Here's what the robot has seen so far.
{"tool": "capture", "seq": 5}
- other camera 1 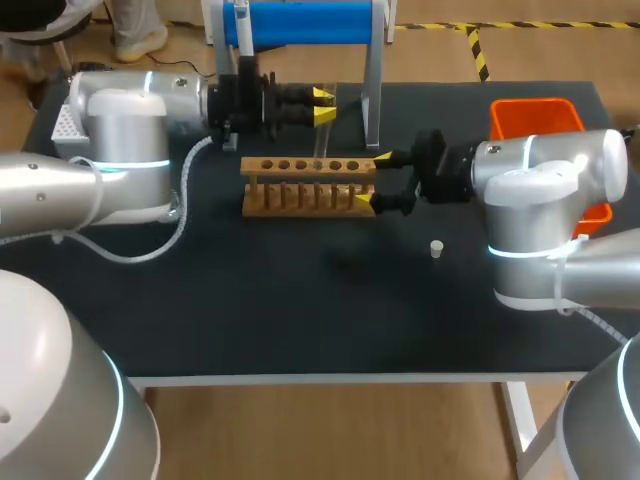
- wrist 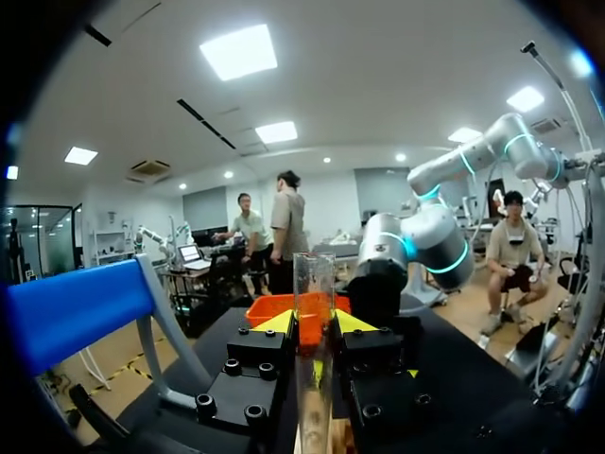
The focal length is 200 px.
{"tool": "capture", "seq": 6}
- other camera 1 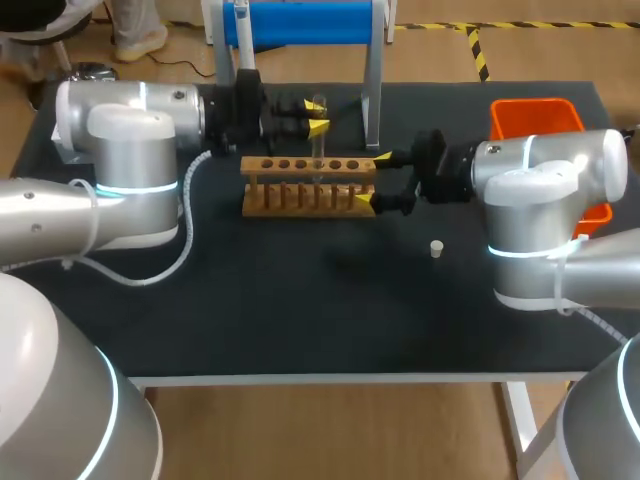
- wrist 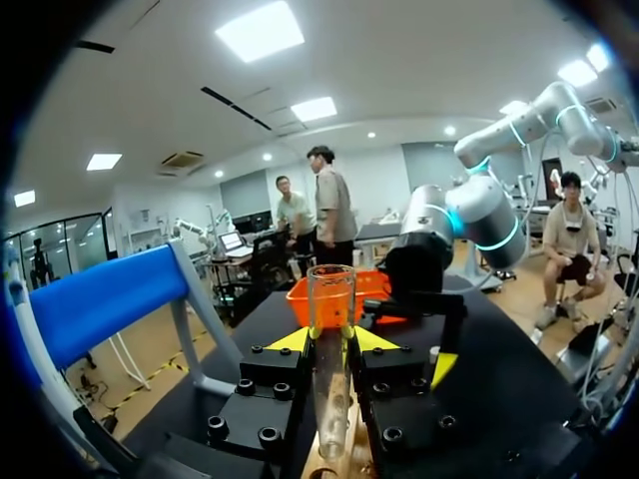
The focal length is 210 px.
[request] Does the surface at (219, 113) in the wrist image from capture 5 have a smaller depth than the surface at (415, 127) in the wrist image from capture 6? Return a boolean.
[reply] true
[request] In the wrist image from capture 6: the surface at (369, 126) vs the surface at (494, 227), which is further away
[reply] the surface at (369, 126)
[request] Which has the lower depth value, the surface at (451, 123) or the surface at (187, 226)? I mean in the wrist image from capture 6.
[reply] the surface at (187, 226)
